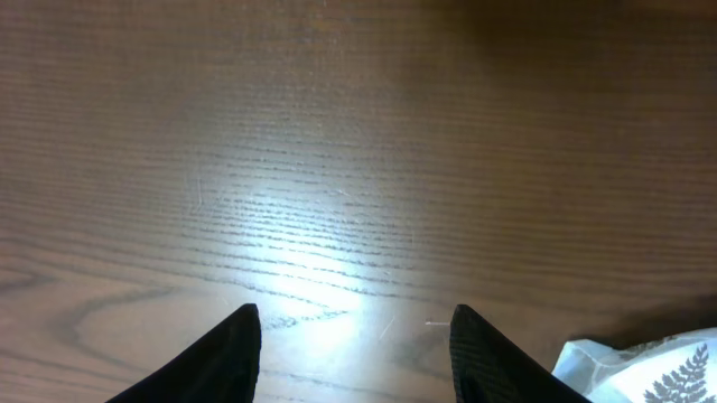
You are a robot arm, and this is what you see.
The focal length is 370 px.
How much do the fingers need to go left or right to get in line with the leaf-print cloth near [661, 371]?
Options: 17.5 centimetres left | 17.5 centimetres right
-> 17.5 centimetres right
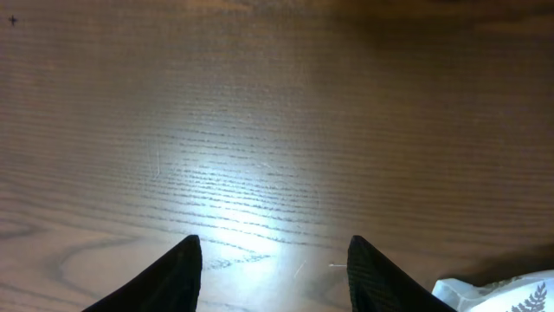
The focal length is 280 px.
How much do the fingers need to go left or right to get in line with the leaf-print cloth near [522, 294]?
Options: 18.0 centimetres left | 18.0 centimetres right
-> 18.0 centimetres right
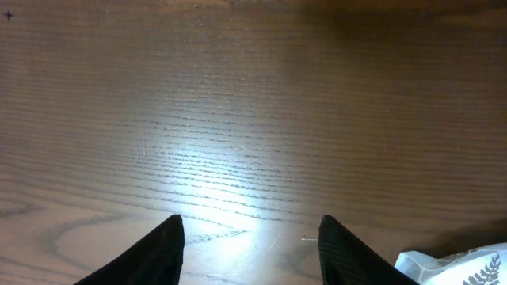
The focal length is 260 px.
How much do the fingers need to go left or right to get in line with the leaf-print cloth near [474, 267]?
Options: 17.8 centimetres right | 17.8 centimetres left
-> 17.8 centimetres right
